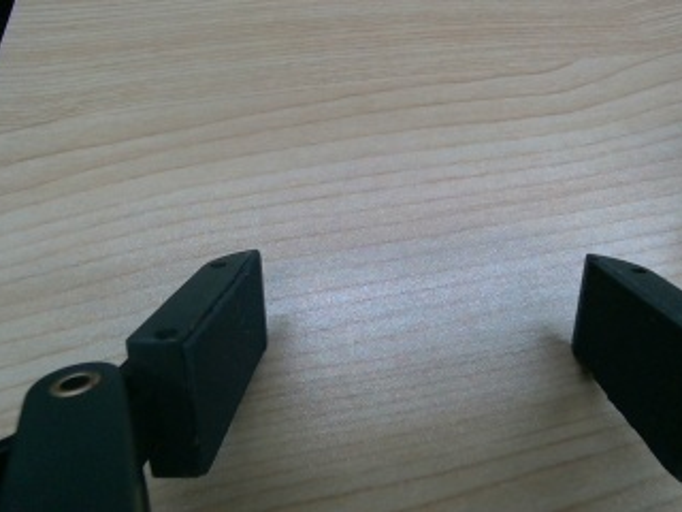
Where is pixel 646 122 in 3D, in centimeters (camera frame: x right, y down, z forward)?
(9.4, -4.1, 13.4)

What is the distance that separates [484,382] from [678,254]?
63mm

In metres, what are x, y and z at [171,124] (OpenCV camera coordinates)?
(-0.051, -0.039, 0.143)

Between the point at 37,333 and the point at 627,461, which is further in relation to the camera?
the point at 37,333

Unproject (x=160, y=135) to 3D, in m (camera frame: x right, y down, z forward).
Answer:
(-0.053, -0.036, 0.141)

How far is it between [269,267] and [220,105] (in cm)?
6.0

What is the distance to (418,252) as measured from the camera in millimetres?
117

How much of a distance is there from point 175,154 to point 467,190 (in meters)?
0.084

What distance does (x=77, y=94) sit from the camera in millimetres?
151

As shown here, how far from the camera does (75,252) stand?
0.122 meters

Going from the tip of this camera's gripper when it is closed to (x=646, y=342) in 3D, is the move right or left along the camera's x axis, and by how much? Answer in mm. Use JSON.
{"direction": "right", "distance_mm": 29}

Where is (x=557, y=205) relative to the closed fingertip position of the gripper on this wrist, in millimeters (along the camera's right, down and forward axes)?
(40, -21, 9)

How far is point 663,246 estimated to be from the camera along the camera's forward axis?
0.113 meters

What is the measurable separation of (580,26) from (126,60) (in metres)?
0.156

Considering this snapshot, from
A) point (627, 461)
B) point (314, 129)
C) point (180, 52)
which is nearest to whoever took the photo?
point (627, 461)

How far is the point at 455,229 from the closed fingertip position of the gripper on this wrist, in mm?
20

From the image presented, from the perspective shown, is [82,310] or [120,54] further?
[120,54]

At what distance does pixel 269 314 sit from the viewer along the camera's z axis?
0.111 meters

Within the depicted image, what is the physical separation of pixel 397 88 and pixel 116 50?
96 millimetres

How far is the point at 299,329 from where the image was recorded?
109 millimetres

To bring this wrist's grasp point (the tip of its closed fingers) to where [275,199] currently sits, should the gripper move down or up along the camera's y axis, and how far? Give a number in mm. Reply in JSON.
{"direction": "up", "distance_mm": 23}

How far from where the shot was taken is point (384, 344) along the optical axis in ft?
0.346

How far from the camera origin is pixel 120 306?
0.375 ft

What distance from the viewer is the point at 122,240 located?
0.405 ft

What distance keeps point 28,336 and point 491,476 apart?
10.7cm

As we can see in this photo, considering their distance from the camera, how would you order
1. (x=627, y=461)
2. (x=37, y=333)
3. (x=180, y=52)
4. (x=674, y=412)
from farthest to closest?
(x=180, y=52) > (x=37, y=333) > (x=627, y=461) > (x=674, y=412)

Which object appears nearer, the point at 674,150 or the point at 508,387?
the point at 508,387
